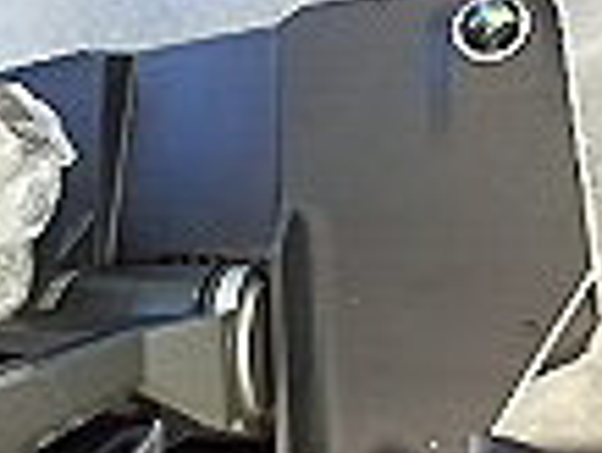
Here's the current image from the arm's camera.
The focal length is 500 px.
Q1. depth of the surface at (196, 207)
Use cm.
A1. 46.0 cm.

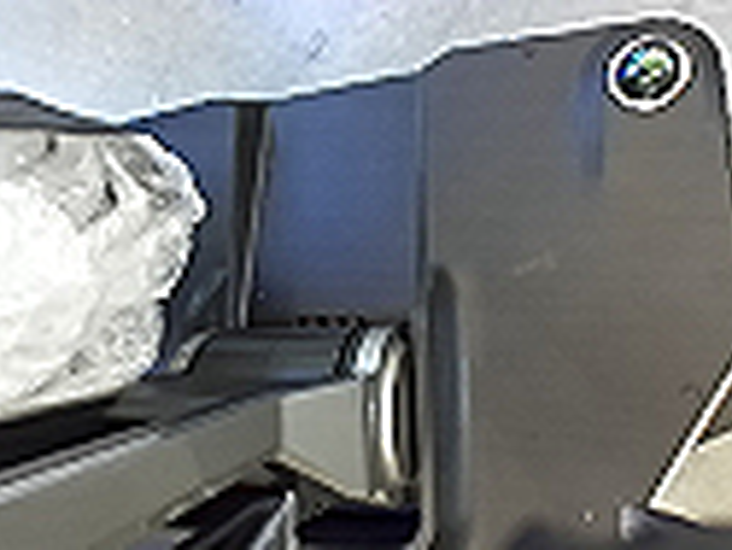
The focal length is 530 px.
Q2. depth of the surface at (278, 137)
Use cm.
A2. 52.9 cm.

